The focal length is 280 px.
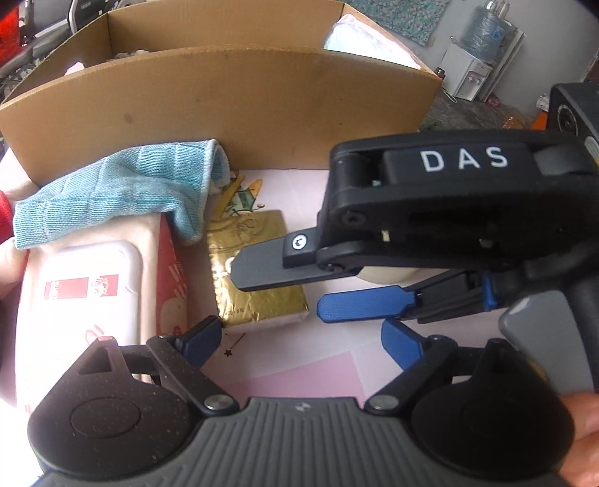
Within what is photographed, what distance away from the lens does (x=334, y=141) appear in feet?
0.726

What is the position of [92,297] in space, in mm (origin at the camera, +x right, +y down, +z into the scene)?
(-130, 27, 138)

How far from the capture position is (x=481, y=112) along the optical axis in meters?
1.527

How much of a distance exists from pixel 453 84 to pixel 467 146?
2089 millimetres

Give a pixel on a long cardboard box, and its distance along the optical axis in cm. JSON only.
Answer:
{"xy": [225, 105], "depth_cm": 17.1}

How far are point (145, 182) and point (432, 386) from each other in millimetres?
178

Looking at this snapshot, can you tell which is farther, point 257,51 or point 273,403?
point 257,51

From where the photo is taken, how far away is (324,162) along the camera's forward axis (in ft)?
0.791

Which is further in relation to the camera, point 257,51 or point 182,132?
point 182,132

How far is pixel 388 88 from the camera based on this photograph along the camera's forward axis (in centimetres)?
17.9

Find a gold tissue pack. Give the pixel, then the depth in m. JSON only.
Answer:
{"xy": [258, 304], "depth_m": 0.148}

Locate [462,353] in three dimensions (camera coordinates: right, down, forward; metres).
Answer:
(0.055, 0.034, 0.079)

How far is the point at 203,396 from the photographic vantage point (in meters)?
0.060

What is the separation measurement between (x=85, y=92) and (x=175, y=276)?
0.150 metres

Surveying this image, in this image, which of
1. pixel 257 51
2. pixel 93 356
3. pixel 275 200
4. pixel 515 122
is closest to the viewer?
pixel 93 356

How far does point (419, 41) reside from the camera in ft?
4.267

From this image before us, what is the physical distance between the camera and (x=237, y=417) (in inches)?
2.07

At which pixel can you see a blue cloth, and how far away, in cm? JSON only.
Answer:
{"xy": [112, 195], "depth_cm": 13.0}

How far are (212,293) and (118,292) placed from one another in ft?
0.220

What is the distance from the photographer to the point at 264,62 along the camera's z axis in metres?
0.149
